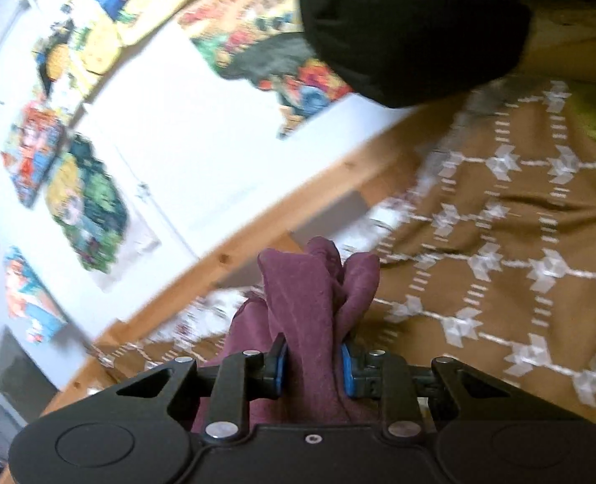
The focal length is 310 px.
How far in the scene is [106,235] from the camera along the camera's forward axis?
0.663m

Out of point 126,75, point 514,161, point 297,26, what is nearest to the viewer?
point 514,161

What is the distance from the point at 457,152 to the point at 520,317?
20.3 cm

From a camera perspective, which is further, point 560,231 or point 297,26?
point 297,26

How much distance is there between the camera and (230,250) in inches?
22.64

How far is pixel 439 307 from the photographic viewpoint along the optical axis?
282 mm

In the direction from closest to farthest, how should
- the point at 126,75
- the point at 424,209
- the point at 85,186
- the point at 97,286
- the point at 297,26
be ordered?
1. the point at 424,209
2. the point at 297,26
3. the point at 126,75
4. the point at 85,186
5. the point at 97,286

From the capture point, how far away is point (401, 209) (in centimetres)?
45.4

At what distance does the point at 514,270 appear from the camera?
9.03 inches

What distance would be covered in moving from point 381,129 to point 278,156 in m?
0.199

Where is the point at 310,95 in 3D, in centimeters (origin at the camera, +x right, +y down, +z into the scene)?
(2.1, -27.3, 53.5)

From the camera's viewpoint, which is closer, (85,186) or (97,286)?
(85,186)

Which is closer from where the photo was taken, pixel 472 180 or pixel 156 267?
pixel 472 180

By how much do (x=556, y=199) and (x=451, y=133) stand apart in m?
0.226

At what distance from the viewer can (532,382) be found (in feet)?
0.538

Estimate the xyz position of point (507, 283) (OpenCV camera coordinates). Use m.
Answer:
(0.189, 0.034, 0.234)

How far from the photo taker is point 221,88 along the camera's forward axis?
543 mm

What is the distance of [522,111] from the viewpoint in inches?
9.53

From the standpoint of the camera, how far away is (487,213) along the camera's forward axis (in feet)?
0.910

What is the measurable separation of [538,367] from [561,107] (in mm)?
234

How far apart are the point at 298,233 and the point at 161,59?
0.471 metres

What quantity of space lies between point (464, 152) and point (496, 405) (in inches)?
12.74

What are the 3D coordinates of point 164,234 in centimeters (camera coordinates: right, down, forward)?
(-29.6, -2.1, 65.0)
